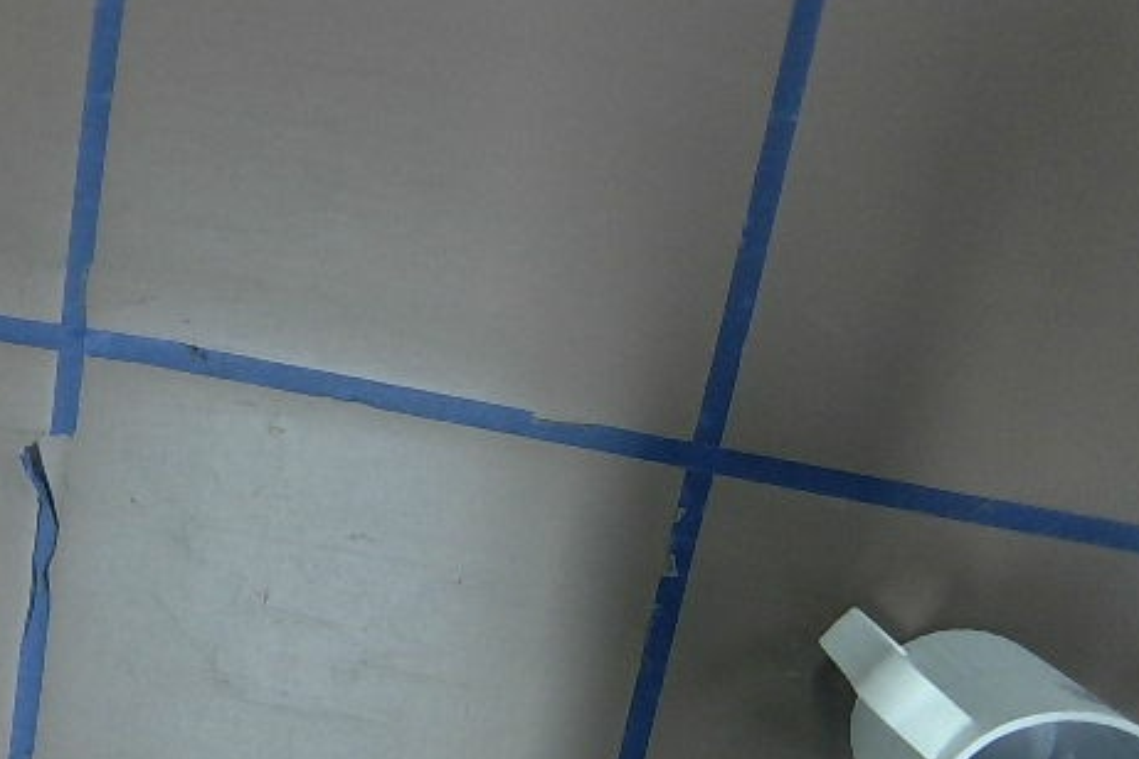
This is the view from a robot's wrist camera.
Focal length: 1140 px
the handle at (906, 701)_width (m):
0.02
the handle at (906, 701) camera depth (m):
0.35
